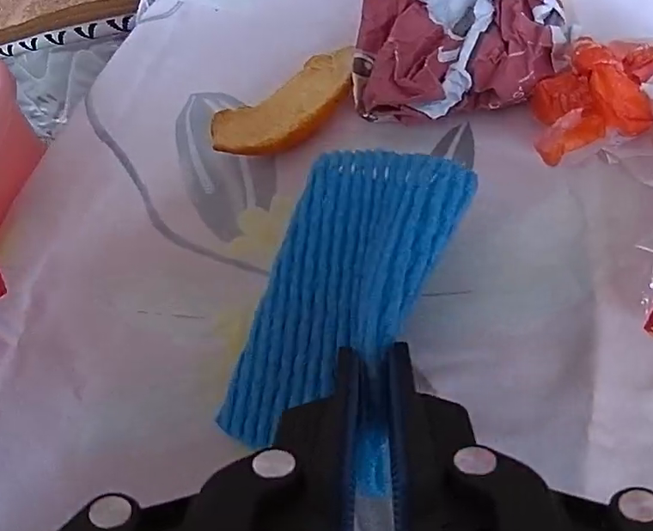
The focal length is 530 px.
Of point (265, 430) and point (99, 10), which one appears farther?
point (99, 10)

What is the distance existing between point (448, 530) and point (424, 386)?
0.069 m

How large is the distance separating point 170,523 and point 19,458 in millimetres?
119

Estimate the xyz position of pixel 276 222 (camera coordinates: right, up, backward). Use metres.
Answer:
(-0.017, 0.015, -0.179)

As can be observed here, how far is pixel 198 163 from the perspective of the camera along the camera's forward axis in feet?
0.670

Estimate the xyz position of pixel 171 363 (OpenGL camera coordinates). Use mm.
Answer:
(-49, -31, -161)

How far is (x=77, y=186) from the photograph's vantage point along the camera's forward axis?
0.216m

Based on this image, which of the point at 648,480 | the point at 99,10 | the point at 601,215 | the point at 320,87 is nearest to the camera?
the point at 648,480

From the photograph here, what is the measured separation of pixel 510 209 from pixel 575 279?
31 mm

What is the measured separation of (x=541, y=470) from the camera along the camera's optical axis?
0.386ft

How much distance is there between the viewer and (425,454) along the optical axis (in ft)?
0.273

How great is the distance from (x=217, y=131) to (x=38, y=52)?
36.2cm

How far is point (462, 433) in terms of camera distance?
0.090 metres

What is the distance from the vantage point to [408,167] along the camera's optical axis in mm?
138

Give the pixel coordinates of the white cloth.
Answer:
(550, 461)

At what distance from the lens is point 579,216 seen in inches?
5.88

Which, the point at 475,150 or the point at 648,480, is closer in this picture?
the point at 648,480

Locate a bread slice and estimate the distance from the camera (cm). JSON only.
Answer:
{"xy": [284, 114], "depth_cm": 18.6}

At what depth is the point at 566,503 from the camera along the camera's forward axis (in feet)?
0.244

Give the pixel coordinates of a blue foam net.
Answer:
(362,247)
